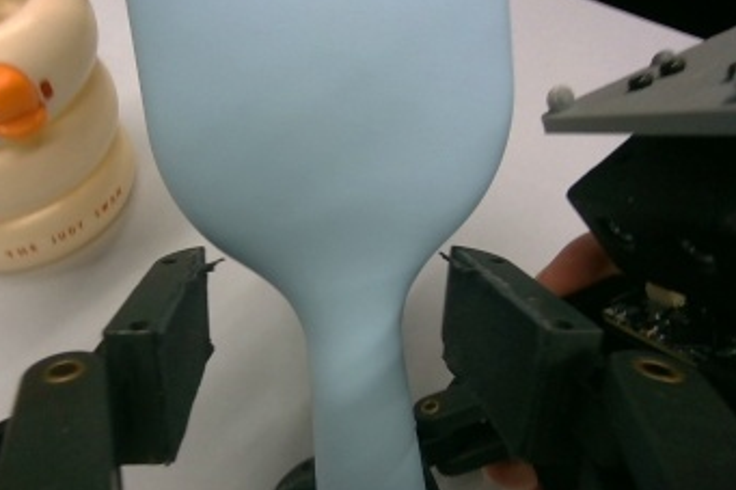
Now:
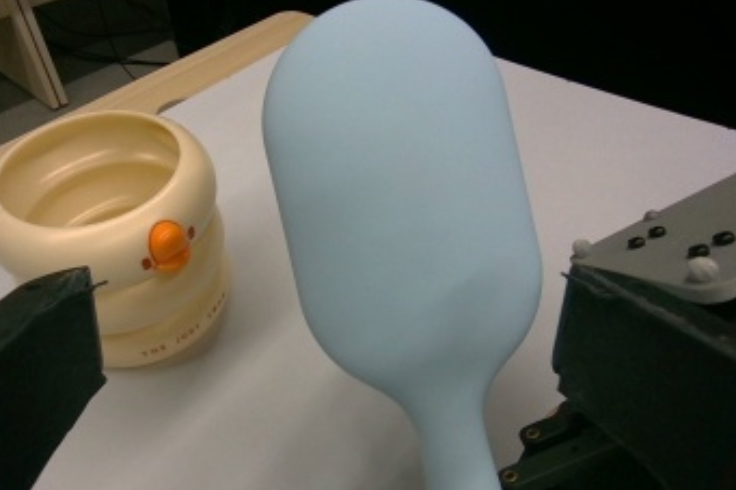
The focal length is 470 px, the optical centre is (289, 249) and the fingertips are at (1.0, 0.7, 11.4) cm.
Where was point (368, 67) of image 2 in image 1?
out of view
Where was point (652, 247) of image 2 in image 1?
[663, 84]
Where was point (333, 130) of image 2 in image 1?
out of view
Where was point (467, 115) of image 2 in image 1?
out of view
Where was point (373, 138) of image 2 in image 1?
out of view
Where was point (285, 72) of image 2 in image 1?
out of view
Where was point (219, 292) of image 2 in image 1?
[111, 186]
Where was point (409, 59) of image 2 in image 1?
out of view
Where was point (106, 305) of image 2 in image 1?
out of view
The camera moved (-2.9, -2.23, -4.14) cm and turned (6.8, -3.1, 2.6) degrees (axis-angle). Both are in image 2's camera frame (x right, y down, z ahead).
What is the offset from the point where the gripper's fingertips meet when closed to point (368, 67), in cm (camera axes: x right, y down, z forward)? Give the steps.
In image 1: out of view, so can't triangulate
Depth by eye ≈ 13.3 cm
Right of the camera = (x − centre x) × depth ÷ focal length = (368 − 289) × 13.3 ÷ 470 = 2.2 cm
Down from the camera = (y − centre y) × depth ÷ focal length = (67 − 249) × 13.3 ÷ 470 = -5.2 cm
From the fingertips = (right, down, depth) − fingertips = (2.2, -5.2, 13.3) − (1.0, 0.7, 11.4) = (1.2, -5.9, 1.9) cm
Would closing now pinch that exact spot? no
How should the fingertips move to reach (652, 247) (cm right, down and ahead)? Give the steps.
In image 1: (663, 84)
Lens distortion: small
With the camera's turn undone = (663, 84) rotated by (-6.8, 3.1, -2.6) degrees = (685, 121)
Shift in y = 121 − 247 = -126 px
Pixels from centre = 121 − 249 = -128 px
Depth = (focal length × move down − pixels from centre × move ahead) ÷ shift = (470 × (-2.23) − (-128) × (-4.14)) ÷ (-126) = (-1048.1 − 529.92) ÷ (-126) = -1578.02 ÷ (-126) = 12.5 cm
Right of the camera ≈ 9.8 cm
Down from the camera ≈ -0.1 cm
From the fingertips = (right, down, depth) − fingertips = (9.8, -0.1, 12.5) − (1.0, 0.7, 11.4) = (8.8, -0.8, 1.1) cm
Would closing now pinch that exact spot? no
